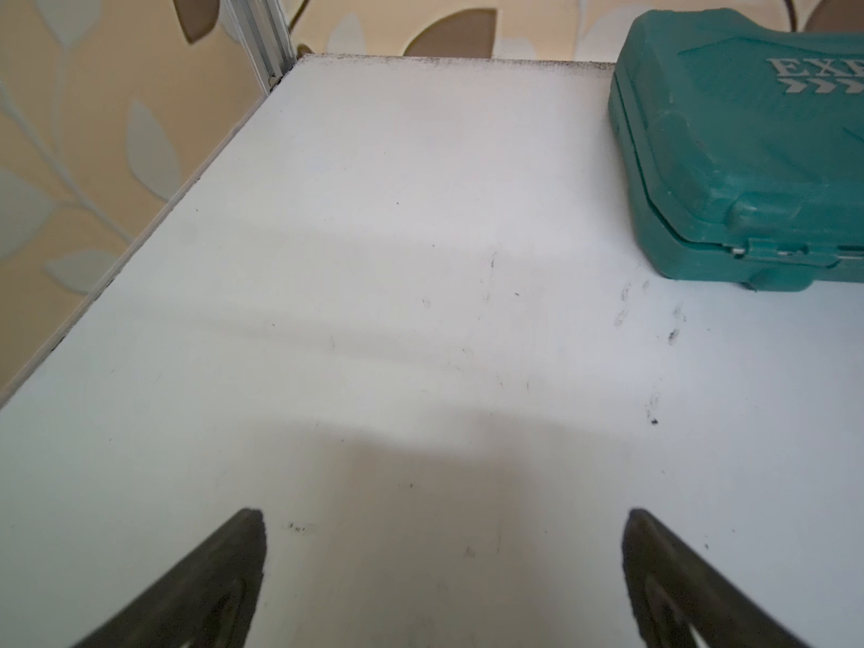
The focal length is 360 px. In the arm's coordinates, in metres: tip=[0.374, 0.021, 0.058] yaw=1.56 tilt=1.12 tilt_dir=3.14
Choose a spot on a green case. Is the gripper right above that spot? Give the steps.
Green case: at (791, 140)
Where the gripper would land: (447, 552)
Offset right in the image ≈ 0.153 m
Offset up in the image ≈ 0.136 m
Image right, in the arm's axes = (cos(yaw), sin(yaw)) = (cos(1.56), sin(1.56)) = (0.011, 1.000)
Image up, in the arm's axes = (-sin(yaw), cos(yaw)) = (-1.000, 0.011)
Move = offset right × image right + offset up × image up = 0.153 × (0.011, 1.000) + 0.136 × (-1.000, 0.011) = (-0.134, 0.154) m
Goal = tip + move = (0.374, 0.021) + (-0.134, 0.154) = (0.240, 0.175) m
Length of the move = √((-0.134)² + 0.154²) = 0.204 m
Lined up (within 0.02 m)? 0.204 ≥ 0.02, so no
